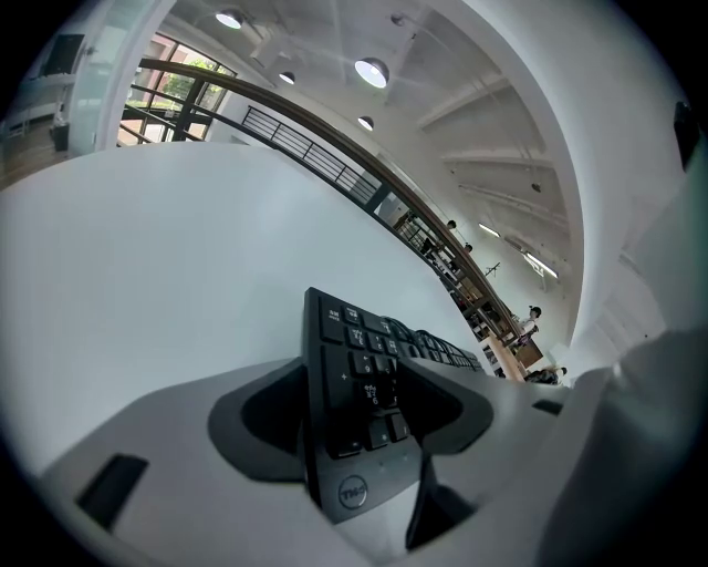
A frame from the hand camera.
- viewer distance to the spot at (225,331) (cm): 8
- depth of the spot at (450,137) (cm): 361
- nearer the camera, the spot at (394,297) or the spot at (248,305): spot at (248,305)
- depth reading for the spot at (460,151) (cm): 379
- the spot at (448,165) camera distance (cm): 489
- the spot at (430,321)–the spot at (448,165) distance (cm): 704
